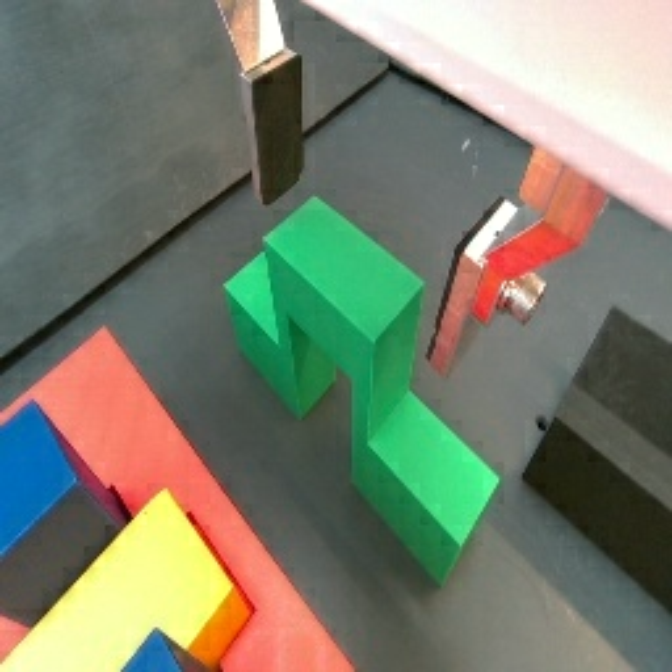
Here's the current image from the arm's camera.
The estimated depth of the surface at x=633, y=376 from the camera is 224 mm.
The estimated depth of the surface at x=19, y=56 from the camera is 268 mm.
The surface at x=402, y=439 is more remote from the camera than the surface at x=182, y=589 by 62 mm.
